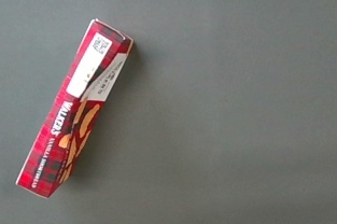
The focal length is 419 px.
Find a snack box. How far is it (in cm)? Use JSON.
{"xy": [73, 105], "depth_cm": 46.3}
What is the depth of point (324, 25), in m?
0.549
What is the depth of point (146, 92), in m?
0.564
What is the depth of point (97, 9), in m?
0.543
